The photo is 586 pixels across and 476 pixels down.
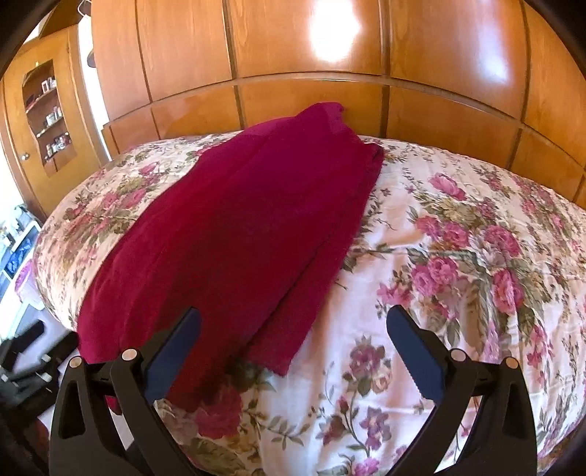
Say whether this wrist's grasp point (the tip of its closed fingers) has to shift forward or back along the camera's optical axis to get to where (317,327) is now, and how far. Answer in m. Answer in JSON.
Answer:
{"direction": "forward", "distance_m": 0.038}

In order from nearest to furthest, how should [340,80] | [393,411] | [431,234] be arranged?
[393,411], [431,234], [340,80]

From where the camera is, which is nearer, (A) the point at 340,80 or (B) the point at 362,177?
(B) the point at 362,177

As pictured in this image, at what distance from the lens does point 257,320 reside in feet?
0.536

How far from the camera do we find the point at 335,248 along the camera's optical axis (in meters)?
0.218

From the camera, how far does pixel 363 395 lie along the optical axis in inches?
4.90

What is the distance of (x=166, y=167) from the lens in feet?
1.422

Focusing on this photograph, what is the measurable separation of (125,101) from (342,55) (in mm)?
828

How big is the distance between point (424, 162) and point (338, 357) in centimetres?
36.3

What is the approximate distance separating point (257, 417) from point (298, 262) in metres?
0.133

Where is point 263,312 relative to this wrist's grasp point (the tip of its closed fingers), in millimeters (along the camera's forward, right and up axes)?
(39, -24, -15)

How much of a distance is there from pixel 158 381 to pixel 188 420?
10.8 centimetres

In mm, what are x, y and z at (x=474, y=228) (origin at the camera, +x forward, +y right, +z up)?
(227, 240, 23)

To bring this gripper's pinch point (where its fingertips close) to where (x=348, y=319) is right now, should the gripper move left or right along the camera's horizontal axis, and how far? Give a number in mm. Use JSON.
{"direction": "right", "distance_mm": 43}

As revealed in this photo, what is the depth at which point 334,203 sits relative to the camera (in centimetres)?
25.3

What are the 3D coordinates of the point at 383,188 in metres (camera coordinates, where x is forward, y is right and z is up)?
(0.294, 0.128, 0.081)

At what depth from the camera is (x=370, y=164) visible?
302 mm

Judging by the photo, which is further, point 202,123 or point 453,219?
point 202,123

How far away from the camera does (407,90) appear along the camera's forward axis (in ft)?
1.221

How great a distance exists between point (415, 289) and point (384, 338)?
0.189 feet

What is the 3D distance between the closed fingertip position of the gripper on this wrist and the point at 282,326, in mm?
43

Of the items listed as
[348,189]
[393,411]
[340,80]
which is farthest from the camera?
[340,80]

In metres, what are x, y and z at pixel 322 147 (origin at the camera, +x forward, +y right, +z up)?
(0.323, 0.046, 0.152)

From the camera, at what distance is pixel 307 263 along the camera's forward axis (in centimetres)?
20.4

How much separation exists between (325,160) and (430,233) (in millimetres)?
174

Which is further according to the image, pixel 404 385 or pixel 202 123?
pixel 202 123

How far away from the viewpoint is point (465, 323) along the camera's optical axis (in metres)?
0.147
